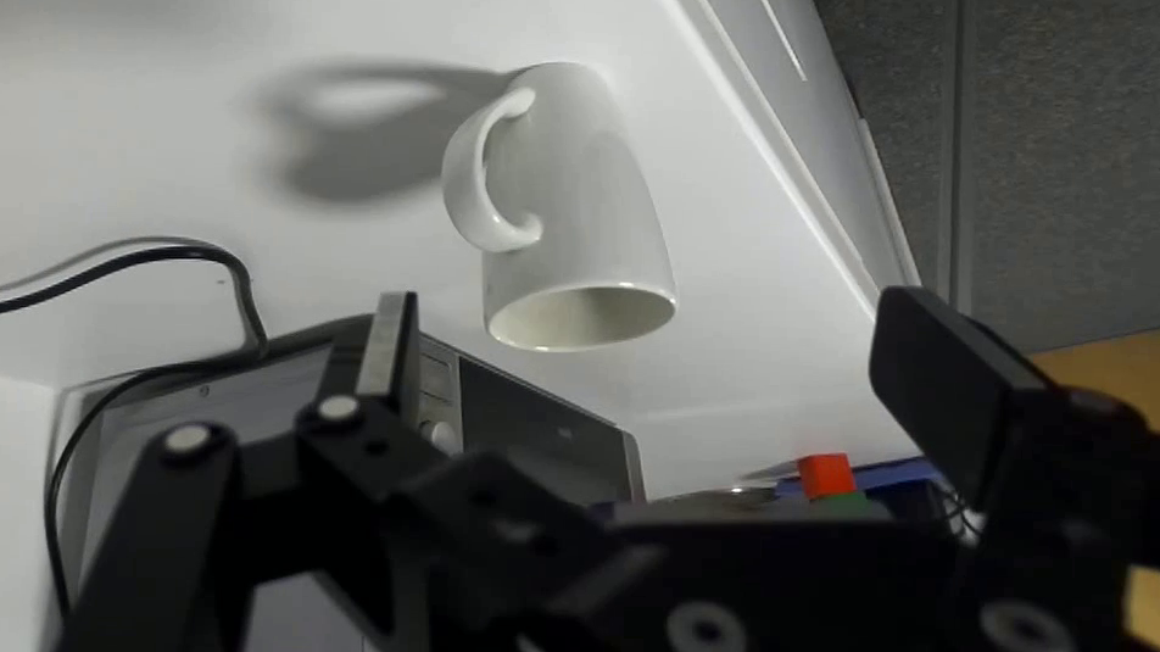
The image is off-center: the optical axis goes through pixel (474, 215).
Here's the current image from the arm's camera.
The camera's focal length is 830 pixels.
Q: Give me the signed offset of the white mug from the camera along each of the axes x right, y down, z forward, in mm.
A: [27, -3, 293]
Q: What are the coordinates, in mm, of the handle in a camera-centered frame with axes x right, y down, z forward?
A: [9, 7, 275]
